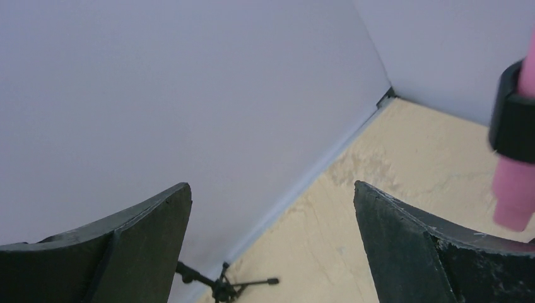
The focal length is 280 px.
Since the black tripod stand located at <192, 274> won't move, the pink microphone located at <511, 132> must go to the left in the image to meet it.
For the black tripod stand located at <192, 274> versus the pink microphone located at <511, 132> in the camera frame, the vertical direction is down.
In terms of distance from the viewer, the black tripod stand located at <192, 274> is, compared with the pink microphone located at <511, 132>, farther.
